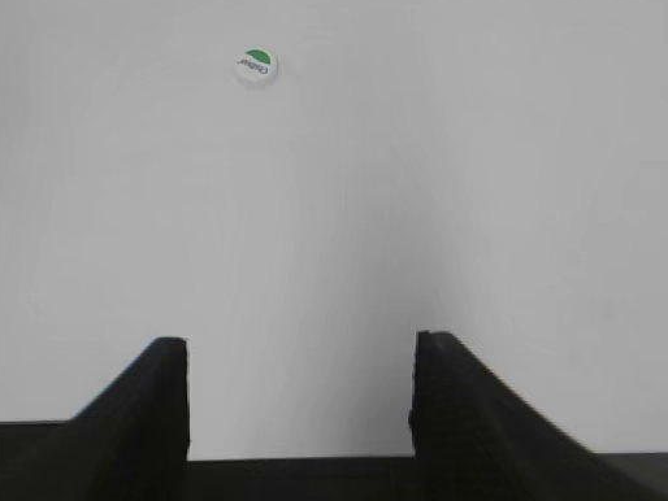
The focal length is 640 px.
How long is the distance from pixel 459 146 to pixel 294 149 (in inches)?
4.59

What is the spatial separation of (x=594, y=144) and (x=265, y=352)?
10.65 inches

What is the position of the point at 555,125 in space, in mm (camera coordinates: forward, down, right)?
(462, -89, 157)

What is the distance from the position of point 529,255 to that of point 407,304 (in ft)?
0.290

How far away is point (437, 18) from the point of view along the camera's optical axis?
49.5cm

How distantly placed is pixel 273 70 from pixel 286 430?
0.256 meters

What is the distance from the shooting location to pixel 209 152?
1.469 feet

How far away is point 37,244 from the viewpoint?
1.372 ft

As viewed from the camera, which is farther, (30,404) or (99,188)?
(99,188)

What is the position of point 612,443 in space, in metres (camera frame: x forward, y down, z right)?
(0.385, 0.113, 0.164)

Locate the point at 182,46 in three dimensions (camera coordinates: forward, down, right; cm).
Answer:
(48.0, -15.5, -11.5)

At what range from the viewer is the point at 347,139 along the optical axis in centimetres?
45.5

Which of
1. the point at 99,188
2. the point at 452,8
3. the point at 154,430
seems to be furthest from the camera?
the point at 452,8

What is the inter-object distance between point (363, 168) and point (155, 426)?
0.364 metres

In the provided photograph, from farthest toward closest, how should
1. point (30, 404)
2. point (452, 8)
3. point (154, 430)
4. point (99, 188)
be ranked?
point (452, 8) > point (99, 188) > point (30, 404) > point (154, 430)

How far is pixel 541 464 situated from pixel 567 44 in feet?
1.549

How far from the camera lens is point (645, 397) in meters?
0.394

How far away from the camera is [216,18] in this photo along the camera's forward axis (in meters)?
0.490

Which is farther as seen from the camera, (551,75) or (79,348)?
(551,75)

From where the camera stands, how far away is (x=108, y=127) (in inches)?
17.81

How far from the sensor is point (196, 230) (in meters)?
0.426

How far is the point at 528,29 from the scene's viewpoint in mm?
493
